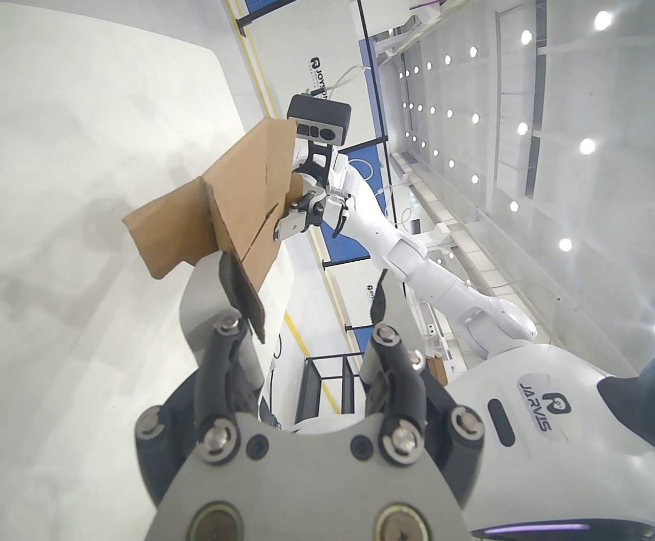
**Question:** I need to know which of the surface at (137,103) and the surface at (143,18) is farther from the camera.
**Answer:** surface at (143,18)

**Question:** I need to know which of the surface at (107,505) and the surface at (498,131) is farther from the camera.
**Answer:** surface at (498,131)

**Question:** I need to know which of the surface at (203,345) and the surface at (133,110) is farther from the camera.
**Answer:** surface at (133,110)

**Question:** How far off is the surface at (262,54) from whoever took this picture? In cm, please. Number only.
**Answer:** 239.3

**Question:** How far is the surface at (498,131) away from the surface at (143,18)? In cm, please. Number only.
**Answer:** 517.1

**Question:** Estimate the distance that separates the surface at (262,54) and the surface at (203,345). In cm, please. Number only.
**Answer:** 327.9

